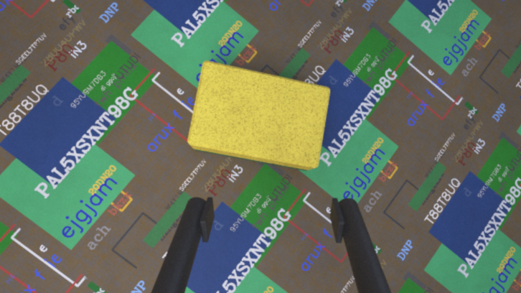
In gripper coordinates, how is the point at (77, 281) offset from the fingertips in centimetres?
The point at (77, 281) is 14.4 centimetres left, 11.5 centimetres down and 6.5 centimetres forward.
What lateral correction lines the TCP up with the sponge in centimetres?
1.0 centimetres left, more or less.
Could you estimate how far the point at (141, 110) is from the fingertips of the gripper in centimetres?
Distance is 17.5 centimetres.
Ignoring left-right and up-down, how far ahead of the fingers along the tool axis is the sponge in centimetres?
Approximately 12.0 centimetres.
